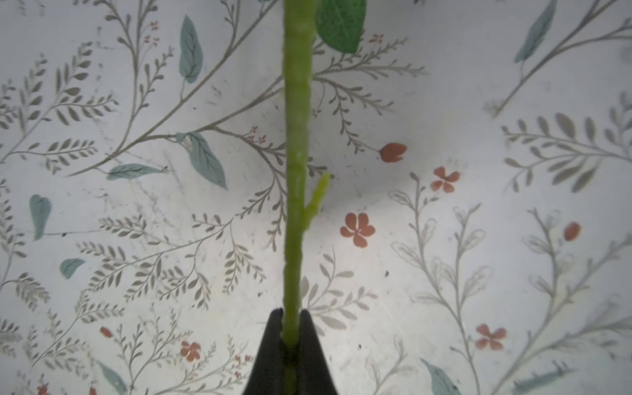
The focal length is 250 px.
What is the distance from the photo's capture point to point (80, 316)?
0.160 meters

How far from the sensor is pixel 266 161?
129 millimetres

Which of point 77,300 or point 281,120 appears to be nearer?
point 281,120

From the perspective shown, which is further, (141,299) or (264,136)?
(141,299)

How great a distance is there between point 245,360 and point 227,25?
0.178 m

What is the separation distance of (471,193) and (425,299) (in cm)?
5.4

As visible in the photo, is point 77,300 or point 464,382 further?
point 77,300

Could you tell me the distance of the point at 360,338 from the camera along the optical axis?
14.0cm

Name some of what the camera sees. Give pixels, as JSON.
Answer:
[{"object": "green stem", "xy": [297, 160]}]

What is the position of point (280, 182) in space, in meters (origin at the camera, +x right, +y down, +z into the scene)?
(-0.020, -0.008, 0.130)

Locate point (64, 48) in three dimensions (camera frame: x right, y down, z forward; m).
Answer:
(-0.151, -0.084, 0.129)

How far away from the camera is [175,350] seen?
15.5cm

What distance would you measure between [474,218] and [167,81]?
0.171m

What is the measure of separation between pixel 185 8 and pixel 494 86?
15.4 centimetres

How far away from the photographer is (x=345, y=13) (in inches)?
4.44

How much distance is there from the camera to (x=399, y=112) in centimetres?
11.9

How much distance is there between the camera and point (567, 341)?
0.425 feet

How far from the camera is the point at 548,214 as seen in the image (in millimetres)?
121
